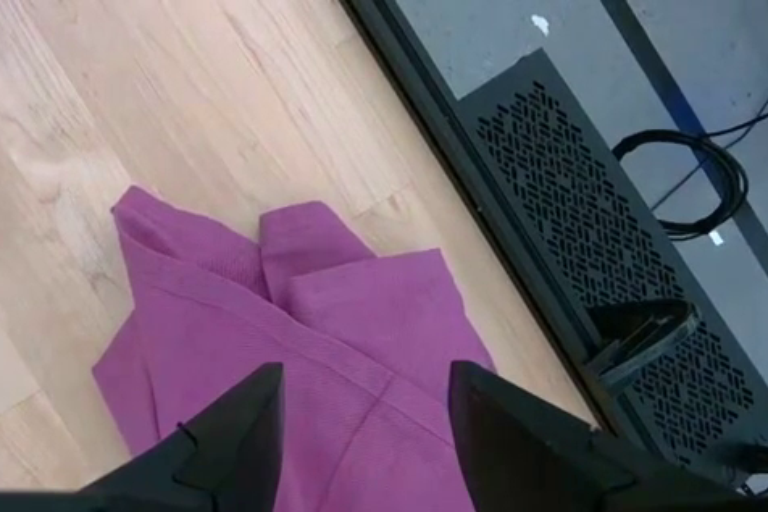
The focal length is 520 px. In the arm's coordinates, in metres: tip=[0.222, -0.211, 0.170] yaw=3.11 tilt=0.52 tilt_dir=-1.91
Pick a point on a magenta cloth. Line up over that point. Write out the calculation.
Magenta cloth: at (292, 299)
Where the gripper would land: (279, 373)
Gap right in the picture ≈ 0.003 m
Gap up in the picture ≈ 0.036 m
Picture right, in the arm's axes = (cos(yaw), sin(yaw)) = (cos(3.11), sin(3.11)) = (-1.000, 0.032)
Picture up, in the arm's axes = (-sin(yaw), cos(yaw)) = (-0.032, -1.000)
Move = gap right × picture right + gap up × picture up = 0.003 × (-1.000, 0.032) + 0.036 × (-0.032, -1.000) = (-0.004, -0.036) m
Target = tip + move = (0.222, -0.211) + (-0.004, -0.036) = (0.218, -0.247) m
Distance to move = √((-0.004)² + (-0.036)²) = 0.036 m
Lined up to begin with (within 0.02 m)? 0.036 ≥ 0.02, so no
